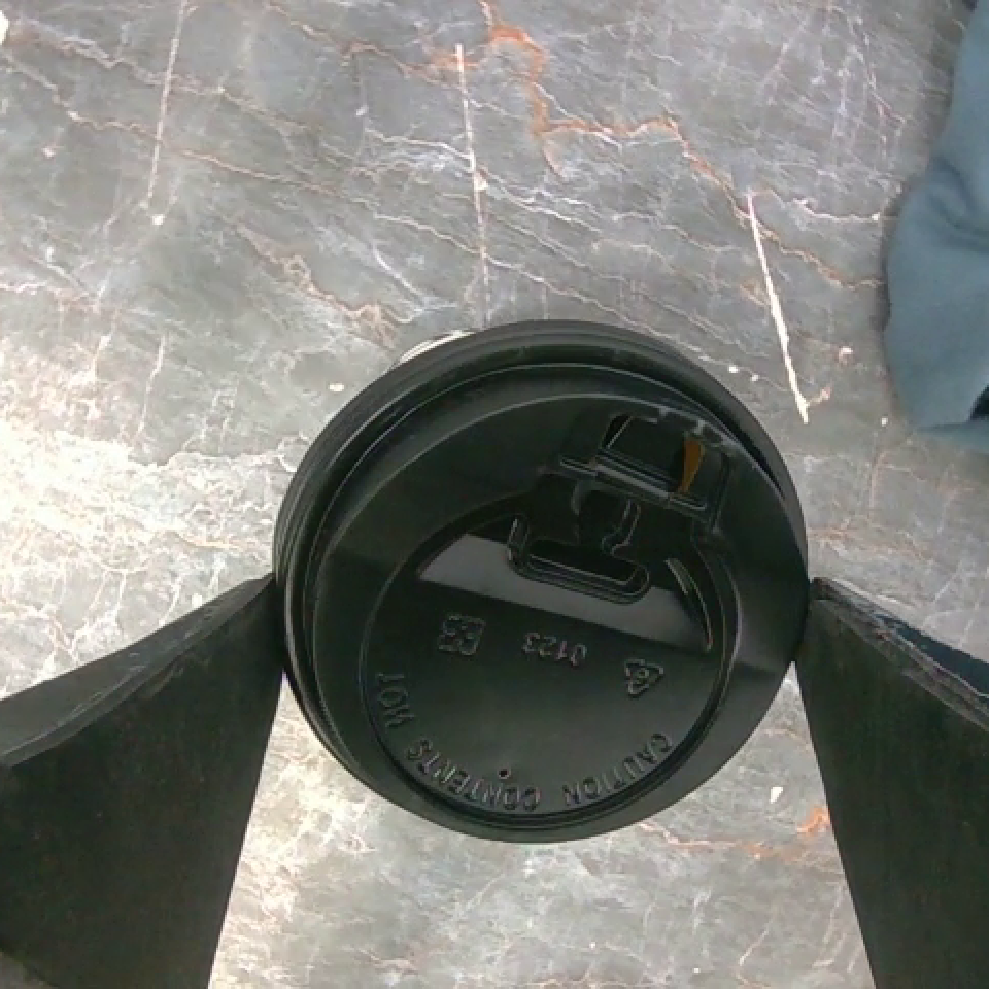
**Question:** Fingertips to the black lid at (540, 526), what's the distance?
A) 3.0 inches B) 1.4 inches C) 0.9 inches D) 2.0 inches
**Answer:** C)

